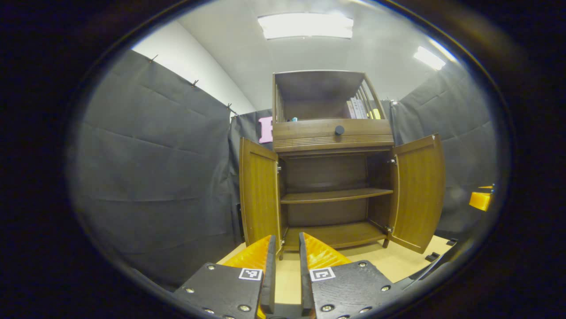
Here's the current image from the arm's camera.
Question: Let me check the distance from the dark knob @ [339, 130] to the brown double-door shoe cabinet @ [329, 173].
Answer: 0.406 m.

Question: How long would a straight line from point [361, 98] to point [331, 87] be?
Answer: 0.208 m.

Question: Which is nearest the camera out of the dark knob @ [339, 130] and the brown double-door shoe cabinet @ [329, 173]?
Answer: The dark knob.

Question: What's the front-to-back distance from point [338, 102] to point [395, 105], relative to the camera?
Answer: 0.157 m.

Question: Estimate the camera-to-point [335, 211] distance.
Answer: 0.779 m.

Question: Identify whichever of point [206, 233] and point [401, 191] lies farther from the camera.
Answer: Point [206, 233].

